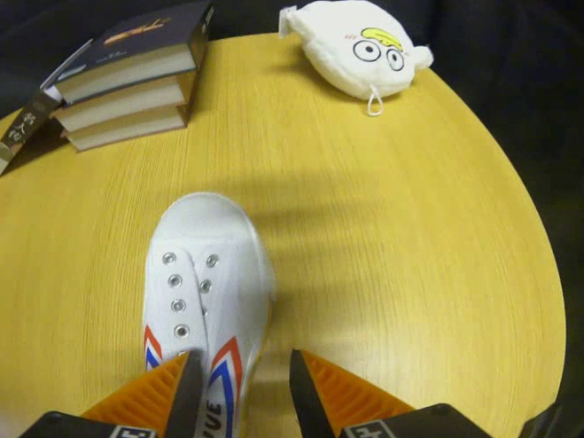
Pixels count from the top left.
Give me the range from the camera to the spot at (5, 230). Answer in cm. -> 25.6 centimeters, roughly.
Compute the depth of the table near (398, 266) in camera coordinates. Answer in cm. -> Somewhere near 21.5 centimeters.
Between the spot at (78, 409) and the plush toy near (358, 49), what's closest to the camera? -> The spot at (78, 409) is closer.
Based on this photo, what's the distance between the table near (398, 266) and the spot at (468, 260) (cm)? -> 6.9 centimeters
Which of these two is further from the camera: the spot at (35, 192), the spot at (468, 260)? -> The spot at (35, 192) is the more distant one.
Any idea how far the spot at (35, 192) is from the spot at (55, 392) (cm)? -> 29.9 centimeters or so.
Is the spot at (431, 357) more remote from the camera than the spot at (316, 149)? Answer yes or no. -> no
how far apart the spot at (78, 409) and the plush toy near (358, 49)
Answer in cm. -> About 50.2 centimeters, straight-line.
